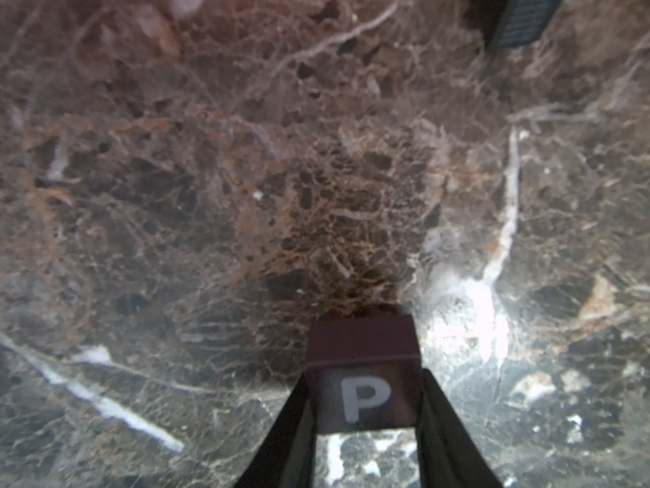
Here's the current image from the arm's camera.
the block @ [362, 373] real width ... 3.1 centimetres
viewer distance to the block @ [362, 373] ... 7.7 centimetres
